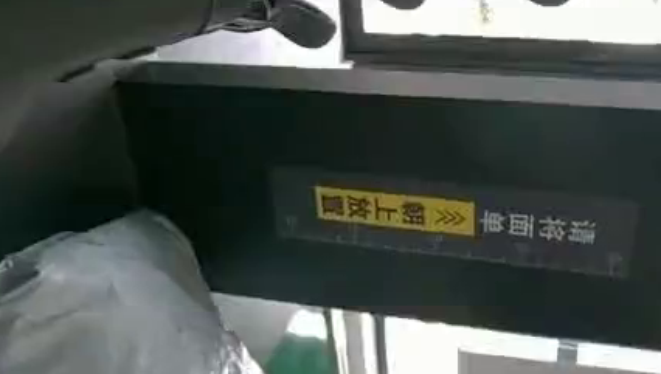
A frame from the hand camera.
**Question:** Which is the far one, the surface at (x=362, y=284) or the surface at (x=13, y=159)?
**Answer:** Farther: the surface at (x=362, y=284)

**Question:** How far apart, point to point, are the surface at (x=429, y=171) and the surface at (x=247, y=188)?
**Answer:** Somewhere around 10.8 centimeters.

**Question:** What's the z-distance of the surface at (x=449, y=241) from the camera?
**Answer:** The depth is 35.5 centimeters.

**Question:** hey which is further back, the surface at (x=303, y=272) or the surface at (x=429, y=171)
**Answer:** The surface at (x=303, y=272) is deeper.

